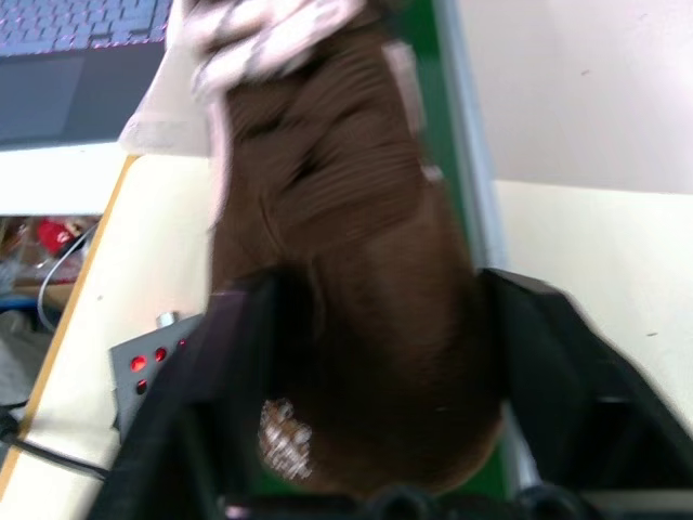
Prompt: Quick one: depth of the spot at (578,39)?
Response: Roughly 25.5 centimeters.

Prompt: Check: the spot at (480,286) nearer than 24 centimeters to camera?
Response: Yes

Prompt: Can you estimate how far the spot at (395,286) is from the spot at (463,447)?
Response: Estimated: 3.6 centimeters.

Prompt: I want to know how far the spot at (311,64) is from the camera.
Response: I'd estimate 10.1 centimeters.

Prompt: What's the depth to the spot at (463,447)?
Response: Approximately 8.7 centimeters.

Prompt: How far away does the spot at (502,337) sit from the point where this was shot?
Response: I'd say 9.1 centimeters.

